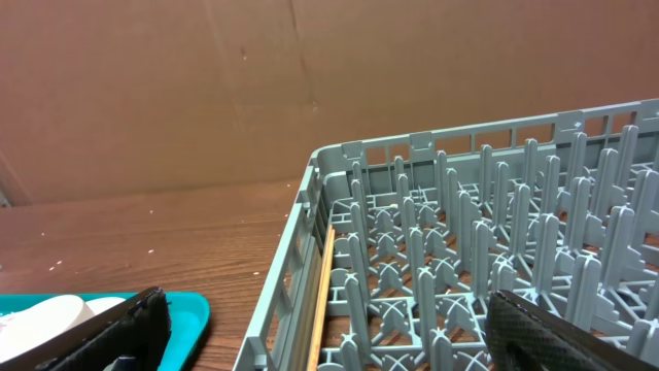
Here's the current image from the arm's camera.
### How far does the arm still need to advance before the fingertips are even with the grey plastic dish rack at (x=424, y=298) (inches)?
~4.7 in

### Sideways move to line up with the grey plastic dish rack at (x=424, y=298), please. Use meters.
right by 0.073 m

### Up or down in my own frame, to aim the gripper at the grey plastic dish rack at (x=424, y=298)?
down

